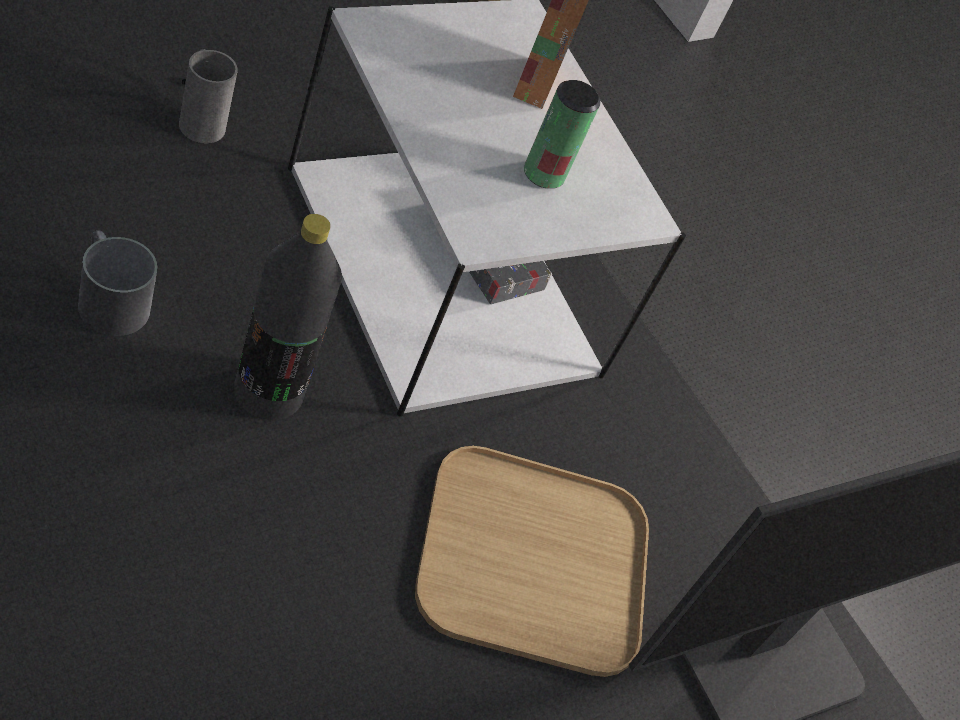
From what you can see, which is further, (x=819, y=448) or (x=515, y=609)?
(x=819, y=448)

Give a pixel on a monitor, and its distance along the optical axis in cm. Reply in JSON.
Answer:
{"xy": [801, 579], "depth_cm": 150.5}

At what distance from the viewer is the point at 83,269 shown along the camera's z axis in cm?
170.7

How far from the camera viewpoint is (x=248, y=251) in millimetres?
1908

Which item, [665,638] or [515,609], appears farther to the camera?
[515,609]

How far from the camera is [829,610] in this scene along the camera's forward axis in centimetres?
181.8

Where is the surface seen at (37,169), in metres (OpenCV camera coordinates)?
(-0.589, -0.254, 1.891)

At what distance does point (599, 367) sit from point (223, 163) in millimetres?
599

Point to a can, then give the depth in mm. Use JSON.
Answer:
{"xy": [561, 133], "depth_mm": 1642}

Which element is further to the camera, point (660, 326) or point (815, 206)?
point (815, 206)

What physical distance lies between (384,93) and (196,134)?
1.252 ft

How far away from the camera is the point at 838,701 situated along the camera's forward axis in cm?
172.5

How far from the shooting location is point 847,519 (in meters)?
1.40

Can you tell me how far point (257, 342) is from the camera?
1.66 m

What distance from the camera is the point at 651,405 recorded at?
1945mm

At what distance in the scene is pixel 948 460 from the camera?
1385 millimetres

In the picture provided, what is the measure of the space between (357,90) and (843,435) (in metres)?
1.48

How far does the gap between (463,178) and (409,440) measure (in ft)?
1.12

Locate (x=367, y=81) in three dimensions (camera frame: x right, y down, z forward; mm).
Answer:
(-138, -342, 1744)
